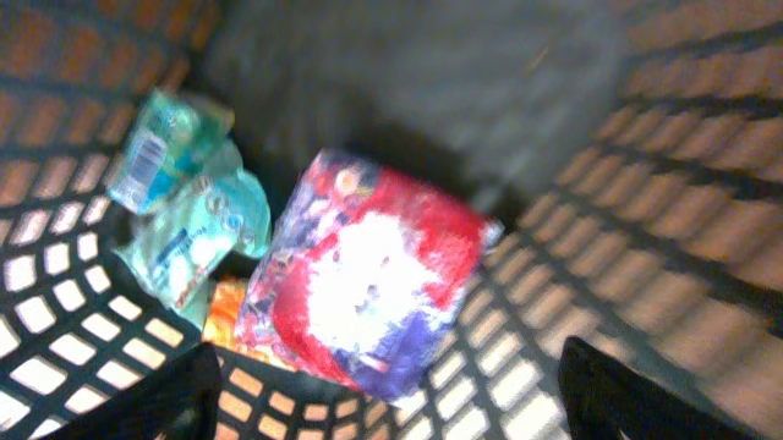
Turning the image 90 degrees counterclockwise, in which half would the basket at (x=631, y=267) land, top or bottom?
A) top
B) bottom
A) top
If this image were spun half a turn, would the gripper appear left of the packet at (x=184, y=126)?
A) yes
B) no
A) yes
